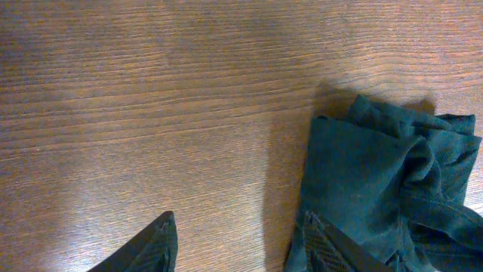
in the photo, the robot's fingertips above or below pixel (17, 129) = below
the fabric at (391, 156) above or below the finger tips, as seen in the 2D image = above
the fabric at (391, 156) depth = 177 mm
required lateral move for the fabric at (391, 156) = right
